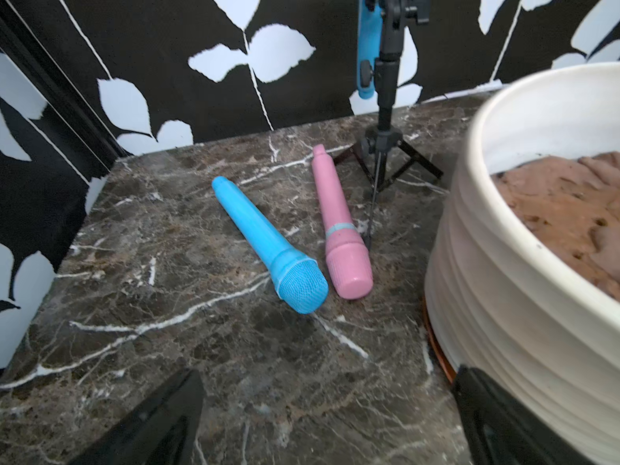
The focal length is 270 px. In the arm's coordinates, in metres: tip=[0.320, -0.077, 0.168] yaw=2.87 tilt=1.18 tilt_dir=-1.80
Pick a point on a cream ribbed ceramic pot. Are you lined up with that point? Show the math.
Cream ribbed ceramic pot: pixel (609, 379)
Spot straight below the gripper: (346, 431)
Error right in the image ≈ 0.101 m
Error up in the image ≈ 0.000 m
Image right, in the arm's axes = (cos(yaw), sin(yaw)) = (cos(2.87), sin(2.87)) = (-0.963, 0.268)
Image up, in the arm's axes = (-sin(yaw), cos(yaw)) = (-0.268, -0.963)
Move = error right × image right + error up × image up = 0.101 × (-0.963, 0.268) + 0.000 × (-0.268, -0.963) = (-0.097, 0.027) m
Target = tip + move = (0.320, -0.077) + (-0.097, 0.027) = (0.223, -0.050) m
Distance to move = √((-0.097)² + 0.027²) = 0.101 m
Lined up (within 0.02 m)? 0.101 ≥ 0.02, so no
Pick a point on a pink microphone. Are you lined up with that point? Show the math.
Pink microphone: pixel (348, 263)
Spot straight below the gripper: (346, 431)
Error right in the image ≈ 0.009 m
Error up in the image ≈ 0.119 m
Image right, in the arm's axes = (cos(yaw), sin(yaw)) = (cos(2.87), sin(2.87)) = (-0.963, 0.268)
Image up, in the arm's axes = (-sin(yaw), cos(yaw)) = (-0.268, -0.963)
Move = error right × image right + error up × image up = 0.009 × (-0.963, 0.268) + 0.119 × (-0.268, -0.963) = (-0.041, -0.112) m
Target = tip + move = (0.320, -0.077) + (-0.041, -0.112) = (0.279, -0.189) m
Distance to move = √((-0.041)² + (-0.112)²) = 0.119 m
Lined up (within 0.02 m)? 0.119 ≥ 0.02, so no
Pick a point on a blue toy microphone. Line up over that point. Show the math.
Blue toy microphone: pixel (301, 287)
Spot straight below the gripper: (346, 431)
Error right in the image ≈ -0.036 m
Error up in the image ≈ 0.101 m
Image right, in the arm's axes = (cos(yaw), sin(yaw)) = (cos(2.87), sin(2.87)) = (-0.963, 0.268)
Image up, in the arm's axes = (-sin(yaw), cos(yaw)) = (-0.268, -0.963)
Move = error right × image right + error up × image up = -0.036 × (-0.963, 0.268) + 0.101 × (-0.268, -0.963) = (0.008, -0.107) m
Target = tip + move = (0.320, -0.077) + (0.008, -0.107) = (0.328, -0.184) m
Distance to move = √(0.008² + (-0.107)²) = 0.107 m
Lined up before moving (within 0.02 m)? 0.107 ≥ 0.02, so no
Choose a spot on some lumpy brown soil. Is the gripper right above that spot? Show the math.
Lumpy brown soil: pixel (601, 208)
Spot straight below the gripper: (346, 431)
Error right in the image ≈ 0.183 m
Error up in the image ≈ 0.104 m
Image right, in the arm's axes = (cos(yaw), sin(yaw)) = (cos(2.87), sin(2.87)) = (-0.963, 0.268)
Image up, in the arm's axes = (-sin(yaw), cos(yaw)) = (-0.268, -0.963)
Move = error right × image right + error up × image up = 0.183 × (-0.963, 0.268) + 0.104 × (-0.268, -0.963) = (-0.204, -0.051) m
Target = tip + move = (0.320, -0.077) + (-0.204, -0.051) = (0.116, -0.128) m
Distance to move = √((-0.204)² + (-0.051)²) = 0.210 m
Lined up (within 0.02 m)? 0.210 ≥ 0.02, so no
